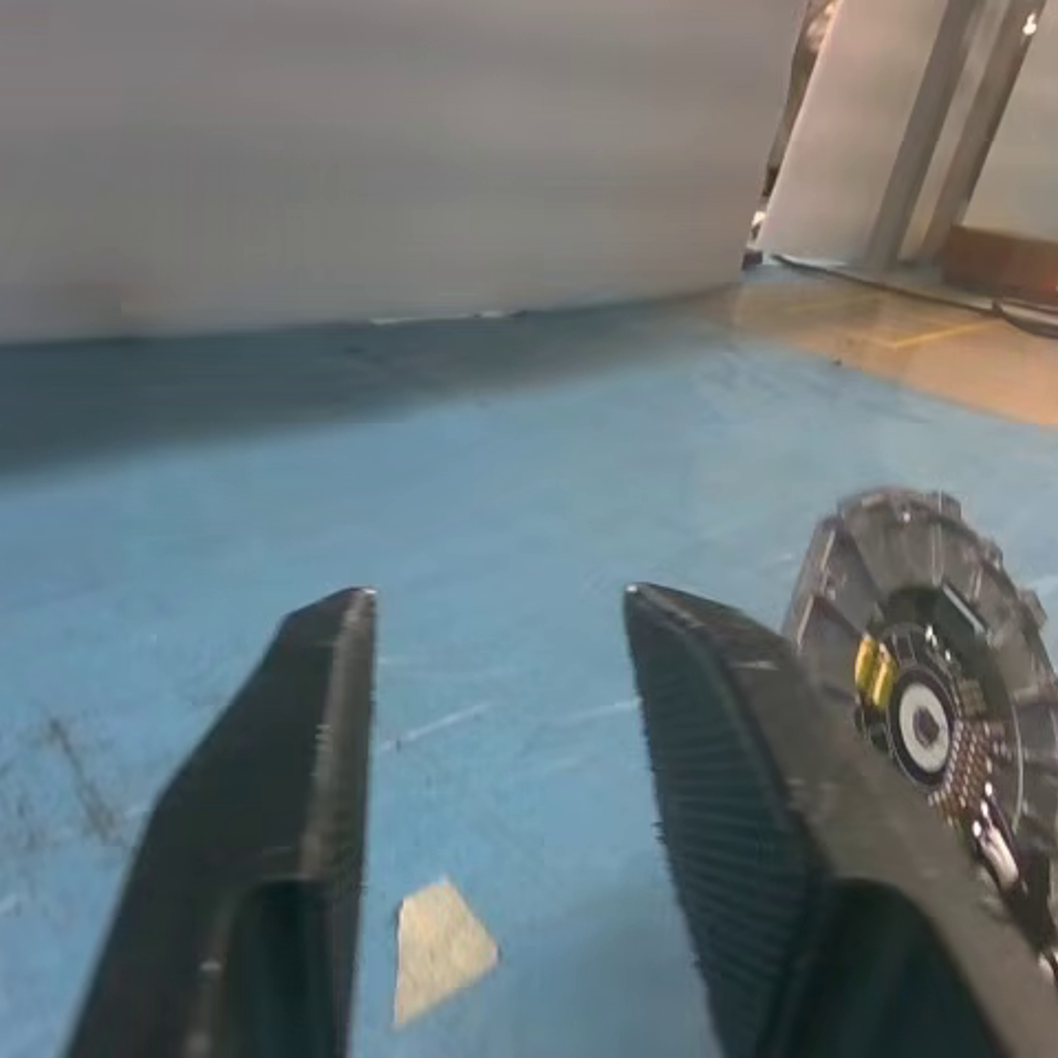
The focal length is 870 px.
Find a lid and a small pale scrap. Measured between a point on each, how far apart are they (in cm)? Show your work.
Lid: pixel (944, 693), depth ≈ 17.4 cm
Small pale scrap: pixel (441, 948), depth ≈ 19.1 cm
Offset across the image ≈ 11.8 cm
Depth offset = 19.1 - 17.4 = 1.7 cm
Straight-line distance = sqrt(offset across the image^2 + depth offset^2) = sqrt(11.8^2 + 1.7^2) = 11.9 cm
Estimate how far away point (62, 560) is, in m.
0.325
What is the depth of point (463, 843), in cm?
21.8
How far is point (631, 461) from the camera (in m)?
0.460
